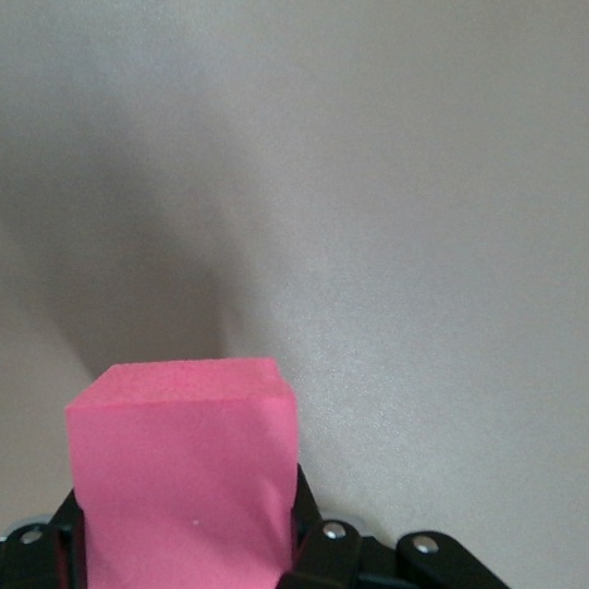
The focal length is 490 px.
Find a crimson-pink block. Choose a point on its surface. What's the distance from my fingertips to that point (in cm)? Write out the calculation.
Where the fingertips would meet: pixel (195, 482), depth ≈ 16.4 cm
Crimson-pink block: pixel (183, 447), depth ≈ 12.0 cm
Ahead = object depth - fingertip depth = 12.0 - 16.4 = -4.4 cm
Right of the fingertips ≈ 0.0 cm
Down from the fingertips ≈ -2.5 cm
Straight-line distance = √(ahead² + right² + down²) = √((-4.4)² + 0.0² + (-2.5)²) = 5.1 cm
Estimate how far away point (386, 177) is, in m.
0.23
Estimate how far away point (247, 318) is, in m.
0.24
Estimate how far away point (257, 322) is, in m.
0.24
